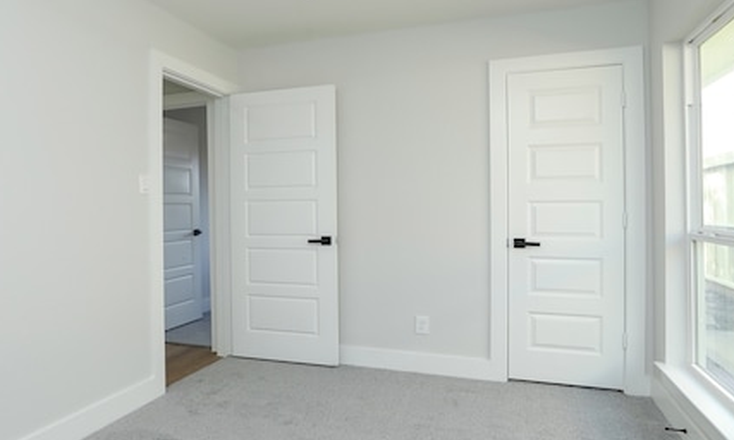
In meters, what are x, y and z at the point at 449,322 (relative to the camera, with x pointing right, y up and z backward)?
(0.56, -0.71, -3.37)

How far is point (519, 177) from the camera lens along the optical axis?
3.21 metres

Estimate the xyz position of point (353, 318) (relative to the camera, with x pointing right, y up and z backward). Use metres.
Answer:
(-0.12, -0.74, -3.55)

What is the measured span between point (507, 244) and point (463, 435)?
129 centimetres

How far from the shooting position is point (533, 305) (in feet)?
10.6

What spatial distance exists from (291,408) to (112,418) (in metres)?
0.98

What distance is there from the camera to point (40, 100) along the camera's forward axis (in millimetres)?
2045

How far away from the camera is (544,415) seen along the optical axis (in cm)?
275

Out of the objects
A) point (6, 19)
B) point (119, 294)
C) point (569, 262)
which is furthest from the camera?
point (569, 262)

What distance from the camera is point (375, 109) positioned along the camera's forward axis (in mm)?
3458

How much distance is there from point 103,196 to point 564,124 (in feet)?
9.28

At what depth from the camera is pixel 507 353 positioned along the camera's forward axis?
327 centimetres

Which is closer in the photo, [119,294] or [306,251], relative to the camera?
[119,294]

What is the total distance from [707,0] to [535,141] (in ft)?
3.76

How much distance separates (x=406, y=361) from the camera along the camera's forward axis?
11.3 ft

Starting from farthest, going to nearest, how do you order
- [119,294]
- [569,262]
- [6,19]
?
[569,262]
[119,294]
[6,19]

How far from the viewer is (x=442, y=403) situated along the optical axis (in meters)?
2.88

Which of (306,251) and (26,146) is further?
(306,251)

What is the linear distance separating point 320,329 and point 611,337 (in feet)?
6.22

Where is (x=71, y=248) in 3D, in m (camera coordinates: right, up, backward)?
(-1.49, -0.14, -2.22)

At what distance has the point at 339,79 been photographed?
3.52 metres

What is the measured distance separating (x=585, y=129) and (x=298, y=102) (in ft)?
6.38
